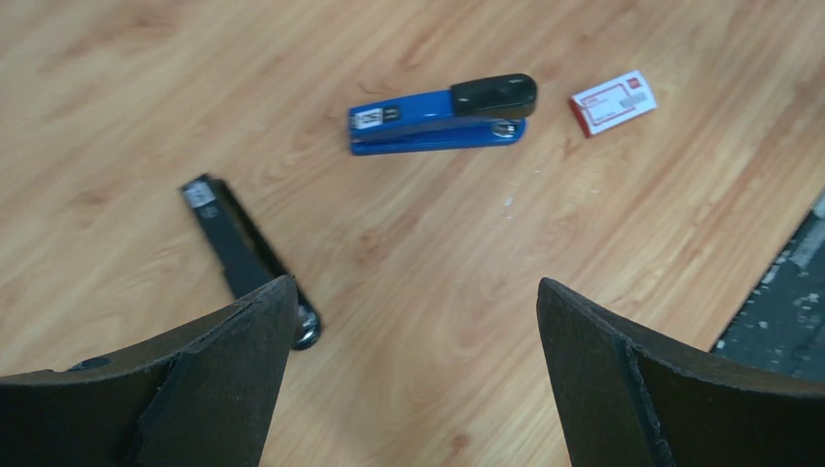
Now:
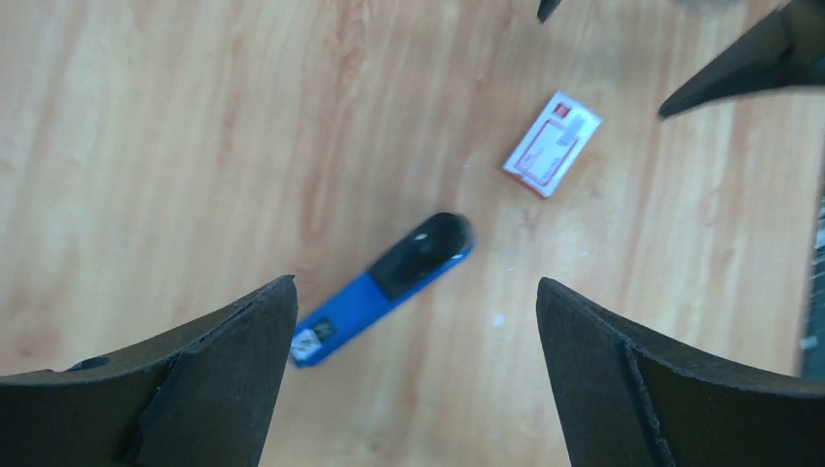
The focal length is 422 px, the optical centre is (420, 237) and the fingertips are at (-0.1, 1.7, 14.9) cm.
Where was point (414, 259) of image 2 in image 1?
[489, 95]
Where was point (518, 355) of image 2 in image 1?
[509, 233]
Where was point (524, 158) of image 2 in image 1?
[591, 98]
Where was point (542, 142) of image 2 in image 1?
[609, 95]
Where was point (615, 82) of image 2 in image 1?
[679, 91]
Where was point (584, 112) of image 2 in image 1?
[648, 93]
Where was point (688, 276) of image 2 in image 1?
[661, 251]
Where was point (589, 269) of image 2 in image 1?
[594, 202]
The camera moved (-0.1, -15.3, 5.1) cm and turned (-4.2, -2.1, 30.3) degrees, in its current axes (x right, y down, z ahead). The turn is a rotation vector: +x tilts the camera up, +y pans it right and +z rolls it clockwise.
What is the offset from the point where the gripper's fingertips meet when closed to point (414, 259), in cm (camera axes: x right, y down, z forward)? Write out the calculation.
Match in image 1: (489, 95)
Lens distortion: small
Corrected for the turn = (489, 95) rotated by (4.2, 2.1, -30.3) degrees = (414, 40)
Parallax in y = 40 − 259 = -219 px
Pixels from centre = 40 − 237 = -197 px
Depth = (focal length × move down − pixels from centre × move ahead) / parallax = (422 × (-15.3) − (-197) × 5.1) / (-219) = (-6456.6 − (-1004.7)) / (-219) = -5451.9 / (-219) = 24.9 cm
Right of the camera = (x − centre x) × depth / focal length = (414 − 420) × 24.9 / 422 = -0.4 cm
Down from the camera = (y − centre y) × depth / focal length = (259 − 237) × 24.9 / 422 = 1.3 cm
Offset = (right, down, depth) − fingertips = (-0.4, 1.3, 24.9) − (-0.1, 1.7, 14.9) = (-0.3, -0.4, 10.0) cm
Between the fingers? no
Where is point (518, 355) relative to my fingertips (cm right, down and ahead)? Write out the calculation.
Match in image 1: (509, 233)
Lens distortion: small
Corrected for the turn = (509, 233) rotated by (4.2, 2.1, -30.3) degrees = (503, 154)
Parallax in y = 154 − 355 = -201 px
Pixels from centre = 154 − 237 = -83 px
Depth = (focal length × move down − pixels from centre × move ahead) / parallax = (422 × (-15.3) − (-83) × 5.1) / (-201) = (-6456.6 − (-423.3)) / (-201) = -6033.3 / (-201) = 30.0 cm
Right of the camera = (x − centre x) × depth / focal length = (518 − 420) × 30.0 / 422 = 7.0 cm
Down from the camera = (y − centre y) × depth / focal length = (355 − 237) × 30.0 / 422 = 8.4 cm
Offset = (right, down, depth) − fingertips = (7.0, 8.4, 30.0) − (-0.1, 1.7, 14.9) = (7.1, 6.7, 15.1) cm
Between the fingers? no
